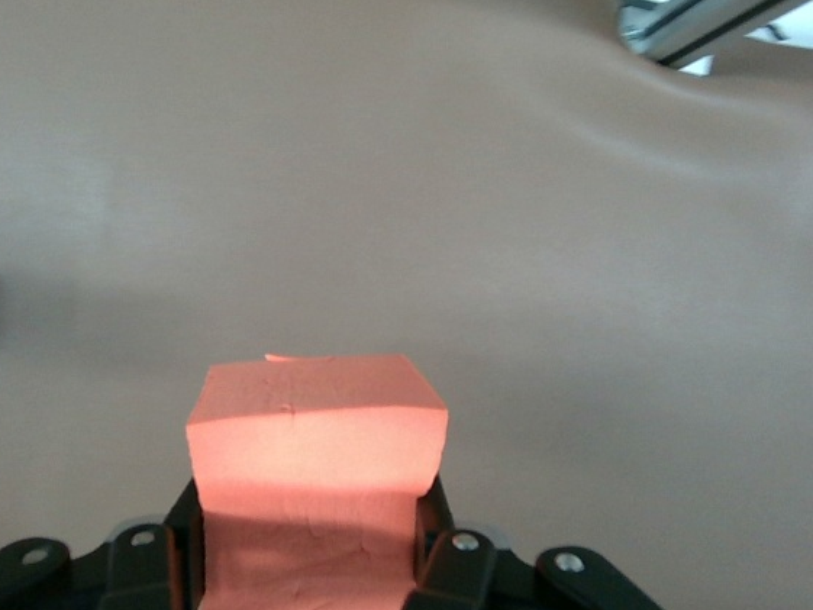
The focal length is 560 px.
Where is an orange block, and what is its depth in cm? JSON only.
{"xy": [318, 451], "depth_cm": 13.2}
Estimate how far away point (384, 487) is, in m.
0.136
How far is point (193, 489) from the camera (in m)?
0.138
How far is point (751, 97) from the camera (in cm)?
46.3
